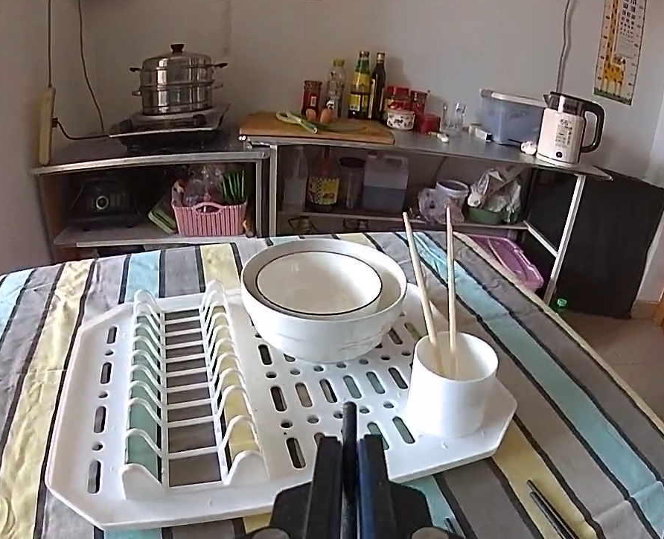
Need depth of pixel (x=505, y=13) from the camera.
149 centimeters
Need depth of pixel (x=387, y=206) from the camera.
167 centimeters
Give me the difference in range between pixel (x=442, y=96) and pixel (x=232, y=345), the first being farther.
121 centimeters
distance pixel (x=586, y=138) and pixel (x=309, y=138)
91 centimeters
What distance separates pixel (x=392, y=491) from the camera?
9 centimeters
